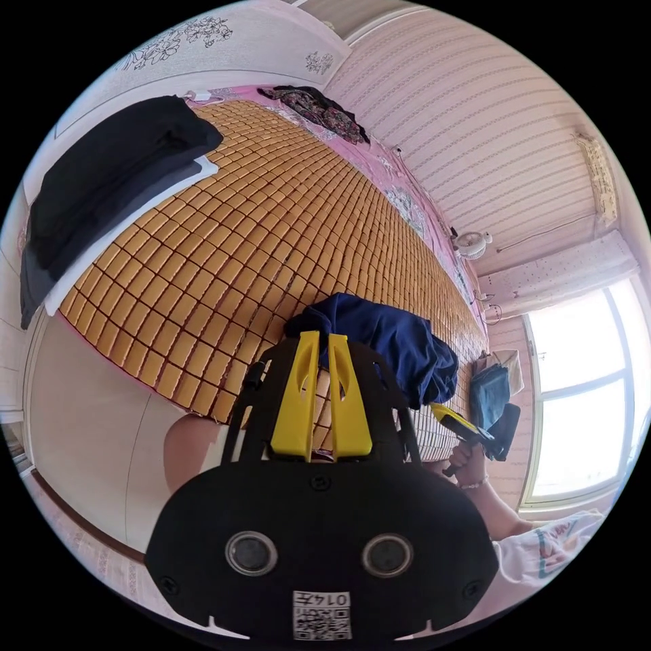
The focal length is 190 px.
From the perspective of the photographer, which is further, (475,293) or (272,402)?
(475,293)

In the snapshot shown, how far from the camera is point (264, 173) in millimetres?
299

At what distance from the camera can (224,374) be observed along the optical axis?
0.203 metres

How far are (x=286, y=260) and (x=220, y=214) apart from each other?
0.429 ft

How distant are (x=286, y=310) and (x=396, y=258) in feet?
1.327

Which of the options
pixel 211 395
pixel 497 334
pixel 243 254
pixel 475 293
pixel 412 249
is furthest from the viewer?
pixel 497 334

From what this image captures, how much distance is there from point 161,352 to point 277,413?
19.2cm

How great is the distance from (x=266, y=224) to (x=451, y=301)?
82.5 cm

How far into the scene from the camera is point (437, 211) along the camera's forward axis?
3.937 ft

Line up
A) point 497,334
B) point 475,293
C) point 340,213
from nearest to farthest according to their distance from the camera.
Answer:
point 340,213
point 475,293
point 497,334

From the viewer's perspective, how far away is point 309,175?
37.9 cm

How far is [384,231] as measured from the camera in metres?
0.507

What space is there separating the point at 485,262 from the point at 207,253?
8.456ft

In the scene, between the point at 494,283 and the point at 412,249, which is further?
the point at 494,283

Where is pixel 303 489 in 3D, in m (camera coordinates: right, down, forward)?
(-0.007, 0.045, 0.043)

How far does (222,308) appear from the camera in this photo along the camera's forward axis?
0.214m

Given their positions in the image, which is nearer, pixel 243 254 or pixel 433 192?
pixel 243 254

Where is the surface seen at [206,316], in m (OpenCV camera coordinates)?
(-0.147, -0.019, 0.202)

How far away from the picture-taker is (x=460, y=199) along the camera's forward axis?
1.267 meters

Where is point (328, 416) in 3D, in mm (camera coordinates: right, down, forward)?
(-1, 125, 267)

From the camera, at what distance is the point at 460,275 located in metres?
1.032

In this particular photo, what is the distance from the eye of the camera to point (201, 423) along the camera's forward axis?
0.181m

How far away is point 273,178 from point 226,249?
0.219m
